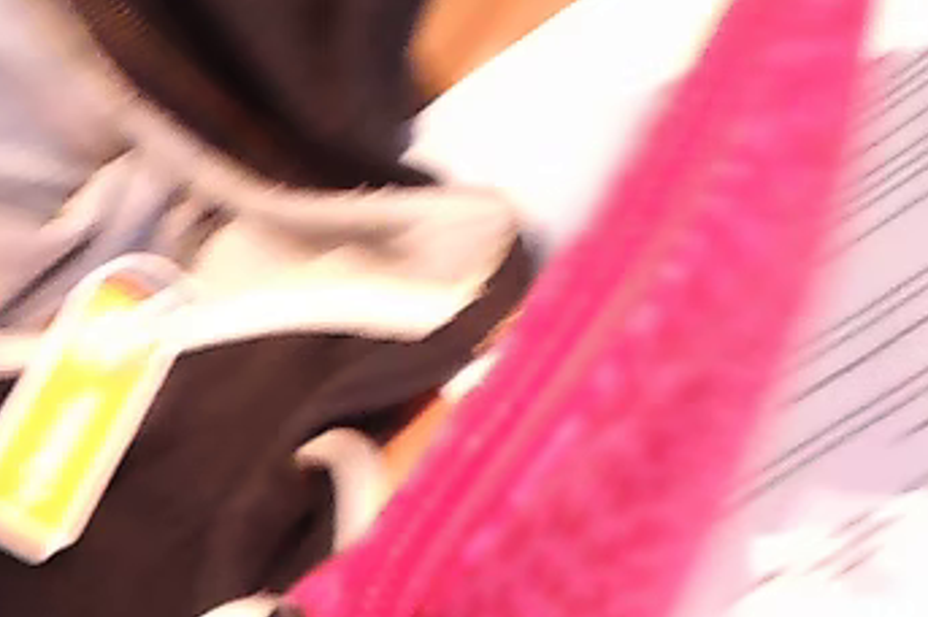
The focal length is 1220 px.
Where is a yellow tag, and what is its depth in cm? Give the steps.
Pixel: (36, 480)
Edge pixels: (25, 371), (132, 434)
Span in the image = √((132 − 25)² + (434 − 371)²) = 124 px
Physical span ≈ 4.0 cm
Depth = focal length × physical span ÷ span in the image = 1220 × 4.0 ÷ 124 = 39.4 cm
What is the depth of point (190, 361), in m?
0.41
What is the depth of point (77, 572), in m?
0.38
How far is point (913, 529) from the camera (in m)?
0.31
